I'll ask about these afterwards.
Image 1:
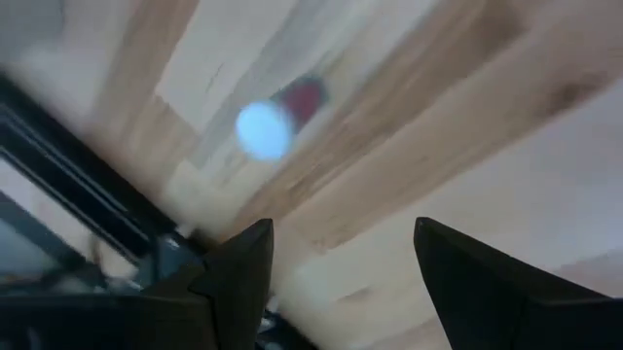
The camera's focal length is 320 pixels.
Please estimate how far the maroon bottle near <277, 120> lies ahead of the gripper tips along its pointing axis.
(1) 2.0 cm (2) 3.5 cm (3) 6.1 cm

2

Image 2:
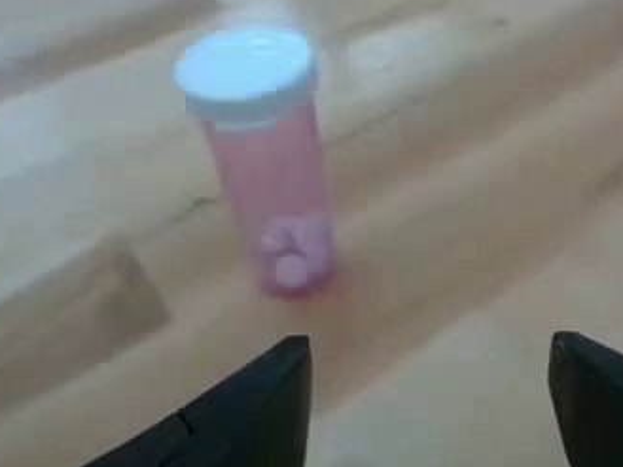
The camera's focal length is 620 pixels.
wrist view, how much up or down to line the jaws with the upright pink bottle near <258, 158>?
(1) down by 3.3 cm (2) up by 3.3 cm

2

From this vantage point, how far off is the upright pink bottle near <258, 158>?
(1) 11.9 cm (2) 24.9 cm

1

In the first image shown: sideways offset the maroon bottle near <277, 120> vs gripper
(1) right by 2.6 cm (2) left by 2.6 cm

2

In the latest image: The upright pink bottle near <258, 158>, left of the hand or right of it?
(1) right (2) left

2

